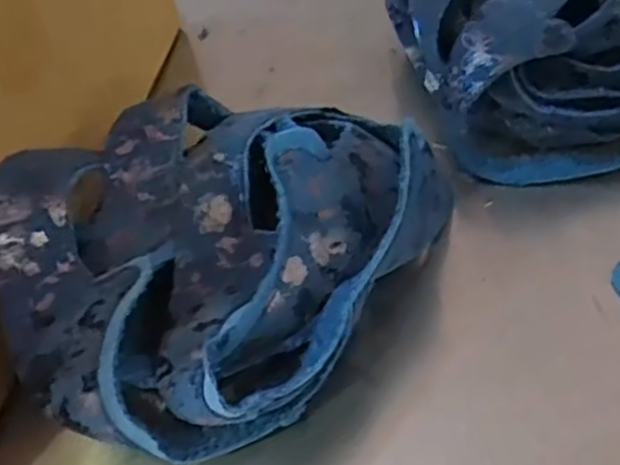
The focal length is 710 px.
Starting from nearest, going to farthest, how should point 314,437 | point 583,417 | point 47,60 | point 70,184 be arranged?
point 583,417, point 314,437, point 70,184, point 47,60

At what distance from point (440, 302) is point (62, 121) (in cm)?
25.4

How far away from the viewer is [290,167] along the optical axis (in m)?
0.380

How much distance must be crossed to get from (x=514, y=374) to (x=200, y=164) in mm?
227

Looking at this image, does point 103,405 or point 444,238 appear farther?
point 444,238

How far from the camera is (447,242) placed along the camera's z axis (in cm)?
44.6

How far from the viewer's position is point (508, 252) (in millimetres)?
420

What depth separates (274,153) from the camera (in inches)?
15.13

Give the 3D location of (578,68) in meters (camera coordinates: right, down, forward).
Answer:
(0.177, -0.109, 0.444)

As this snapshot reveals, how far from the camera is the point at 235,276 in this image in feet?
1.305

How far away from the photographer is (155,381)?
13.32 inches

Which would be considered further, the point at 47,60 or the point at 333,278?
the point at 47,60

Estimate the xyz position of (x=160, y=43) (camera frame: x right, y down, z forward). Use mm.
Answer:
(-125, -163, 652)

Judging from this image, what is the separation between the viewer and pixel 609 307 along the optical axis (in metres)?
0.357

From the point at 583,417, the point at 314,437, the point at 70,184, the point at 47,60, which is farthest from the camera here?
the point at 47,60

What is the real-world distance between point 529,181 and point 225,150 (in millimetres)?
191

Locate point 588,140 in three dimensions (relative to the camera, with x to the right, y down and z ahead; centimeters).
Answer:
(18.9, -6.3, 45.6)

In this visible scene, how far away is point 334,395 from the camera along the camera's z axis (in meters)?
0.354

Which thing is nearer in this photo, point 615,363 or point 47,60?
point 615,363

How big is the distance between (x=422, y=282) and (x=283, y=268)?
100mm

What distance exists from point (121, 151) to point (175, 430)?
0.187m

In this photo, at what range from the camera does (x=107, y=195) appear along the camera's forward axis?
1.439 feet

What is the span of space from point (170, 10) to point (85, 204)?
0.317 meters
